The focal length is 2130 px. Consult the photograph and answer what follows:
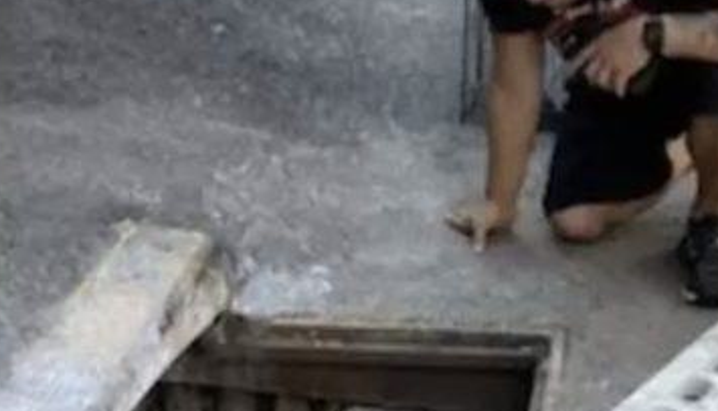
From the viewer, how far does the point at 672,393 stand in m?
2.96

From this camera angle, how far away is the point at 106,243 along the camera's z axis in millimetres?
3420

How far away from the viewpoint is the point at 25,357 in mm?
3052

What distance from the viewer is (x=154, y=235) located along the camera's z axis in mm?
3449

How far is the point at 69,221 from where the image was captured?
3.50m

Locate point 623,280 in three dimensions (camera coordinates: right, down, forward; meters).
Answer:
(0.43, 0.12, 3.42)

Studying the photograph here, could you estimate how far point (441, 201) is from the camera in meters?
3.69

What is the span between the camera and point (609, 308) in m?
3.32

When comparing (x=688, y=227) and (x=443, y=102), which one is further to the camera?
(x=443, y=102)

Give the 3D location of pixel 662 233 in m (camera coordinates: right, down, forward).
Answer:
(0.52, 0.05, 3.60)

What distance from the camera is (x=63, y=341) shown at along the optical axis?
10.2ft

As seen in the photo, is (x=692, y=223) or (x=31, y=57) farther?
(x=31, y=57)

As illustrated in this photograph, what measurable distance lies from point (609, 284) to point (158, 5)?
1.57m

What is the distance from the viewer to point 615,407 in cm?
298

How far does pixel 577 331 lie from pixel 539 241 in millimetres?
325

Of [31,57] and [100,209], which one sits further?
[31,57]

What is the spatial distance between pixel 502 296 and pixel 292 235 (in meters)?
0.40

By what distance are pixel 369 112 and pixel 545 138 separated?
1.15ft

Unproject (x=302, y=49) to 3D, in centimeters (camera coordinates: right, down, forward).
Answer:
(-12, -32, 440)

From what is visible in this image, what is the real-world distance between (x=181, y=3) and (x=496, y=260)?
1425 mm

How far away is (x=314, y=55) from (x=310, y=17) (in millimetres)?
259
